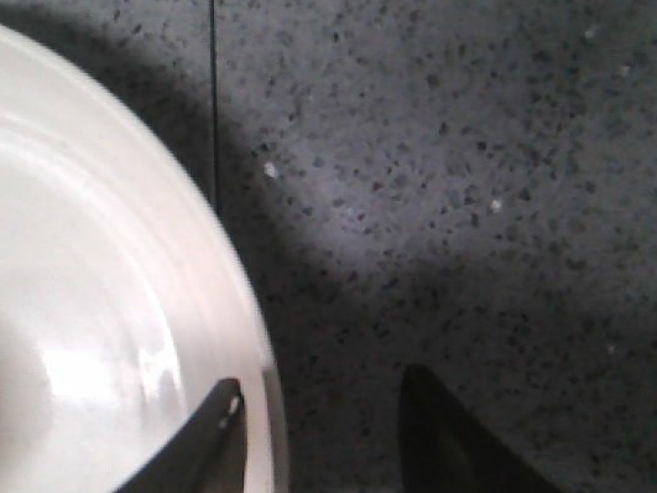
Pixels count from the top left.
Prompt: For this image, determine the depth of the spot at pixel column 3, row 439.
Options: 15.8 cm | 31.3 cm
Response: 15.8 cm

Prompt: How far back from the lens is the spot at pixel column 208, row 175?
Options: 9.9 cm | 15.3 cm | 6.4 cm | 23.6 cm
Response: 15.3 cm

Prompt: Please tell me the depth of the spot at pixel column 89, row 203 as seen from the camera.
Options: 15.0 cm | 7.0 cm
Response: 15.0 cm

